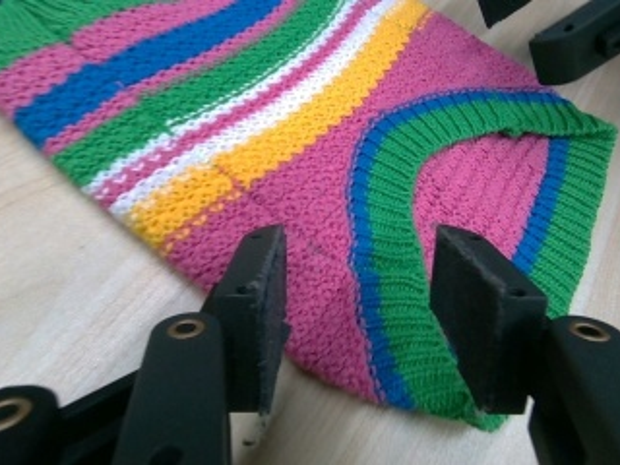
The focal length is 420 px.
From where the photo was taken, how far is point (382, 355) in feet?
0.372

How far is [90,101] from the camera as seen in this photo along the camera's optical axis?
0.137 meters

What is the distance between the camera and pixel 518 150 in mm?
165

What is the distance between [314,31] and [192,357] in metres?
0.152

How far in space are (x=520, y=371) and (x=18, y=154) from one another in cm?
14.7

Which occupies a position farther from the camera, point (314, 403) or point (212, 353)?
point (314, 403)

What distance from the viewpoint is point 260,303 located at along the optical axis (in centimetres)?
7.2

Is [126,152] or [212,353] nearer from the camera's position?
[212,353]

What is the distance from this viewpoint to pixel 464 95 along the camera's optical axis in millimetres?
170

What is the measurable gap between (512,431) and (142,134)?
14.2 cm

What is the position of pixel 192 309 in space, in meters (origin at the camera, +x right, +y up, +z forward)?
(-0.032, -0.021, 0.118)

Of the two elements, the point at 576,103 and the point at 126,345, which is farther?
the point at 576,103

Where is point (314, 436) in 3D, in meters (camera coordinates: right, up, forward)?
(0.001, -0.052, 0.107)

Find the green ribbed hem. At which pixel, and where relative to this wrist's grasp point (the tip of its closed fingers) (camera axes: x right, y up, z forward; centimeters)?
(398,320), offset (1.0, -1.5, -0.4)

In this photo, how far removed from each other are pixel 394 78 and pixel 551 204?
0.255 feet

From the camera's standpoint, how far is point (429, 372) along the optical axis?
0.112 metres

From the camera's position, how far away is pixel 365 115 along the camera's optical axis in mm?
156

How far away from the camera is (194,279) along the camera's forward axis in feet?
0.388
